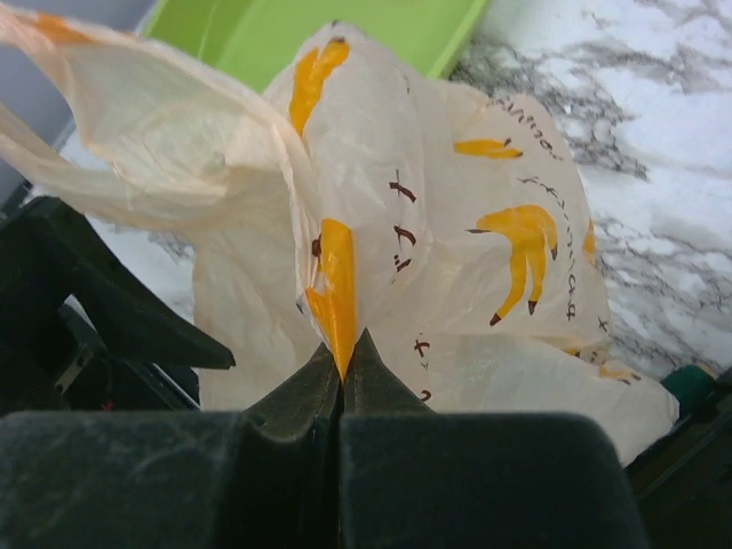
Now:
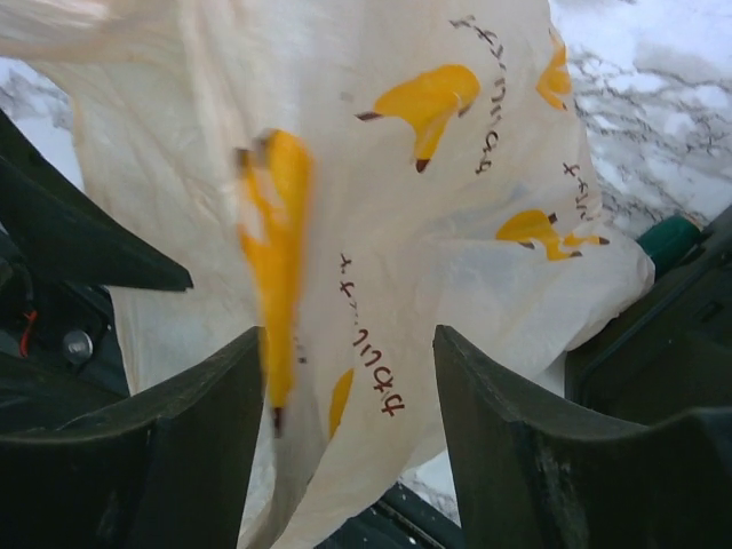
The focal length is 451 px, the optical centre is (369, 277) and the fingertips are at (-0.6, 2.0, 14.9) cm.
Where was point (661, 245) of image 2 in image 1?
[683, 389]
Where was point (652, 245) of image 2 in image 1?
[675, 387]
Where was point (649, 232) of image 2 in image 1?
[670, 376]
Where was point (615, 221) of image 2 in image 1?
[639, 363]
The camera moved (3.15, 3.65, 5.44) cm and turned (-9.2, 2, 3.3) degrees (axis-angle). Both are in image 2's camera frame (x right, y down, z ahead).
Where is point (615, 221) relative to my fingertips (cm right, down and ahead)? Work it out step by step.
Match in image 1: (639, 363)
Lens distortion: small
With the camera's turn undone = (639, 363) rotated by (9.2, -2, -3.3) degrees = (617, 274)
Shift in y = 274 - 221 = 53 px
Pixels from centre = 274 - 277 = -3 px
Depth = (focal length * move down - pixels from centre * move ahead) / shift = (451 * 3.65 - (-3) * 5.44) / 53 = (1646.15 - (-16.32)) / 53 = 1662.47 / 53 = 31.4 cm
Right of the camera ≈ 17.3 cm
Down from the camera ≈ -3.9 cm
Offset = (right, down, depth) - fingertips = (17.3, -3.9, 31.4) - (-0.6, 2.0, 14.9) = (17.9, -5.9, 16.5) cm
Is that point where the fingertips would close? no
